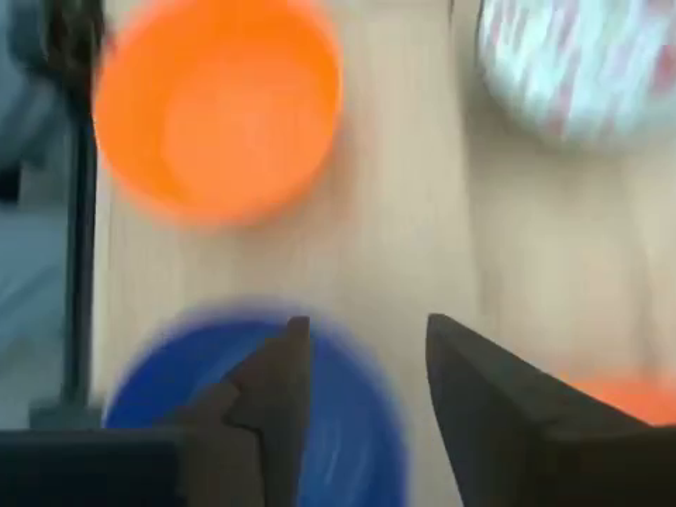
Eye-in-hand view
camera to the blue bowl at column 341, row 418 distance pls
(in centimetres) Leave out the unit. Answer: 21
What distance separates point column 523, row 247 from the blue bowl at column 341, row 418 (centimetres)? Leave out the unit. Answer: 15
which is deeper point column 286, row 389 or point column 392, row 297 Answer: point column 392, row 297
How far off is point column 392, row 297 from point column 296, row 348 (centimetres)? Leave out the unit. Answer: 15
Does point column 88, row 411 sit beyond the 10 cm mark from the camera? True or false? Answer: true
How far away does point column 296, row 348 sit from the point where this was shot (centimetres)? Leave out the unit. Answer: 8
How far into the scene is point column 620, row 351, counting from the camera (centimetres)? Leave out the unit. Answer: 25
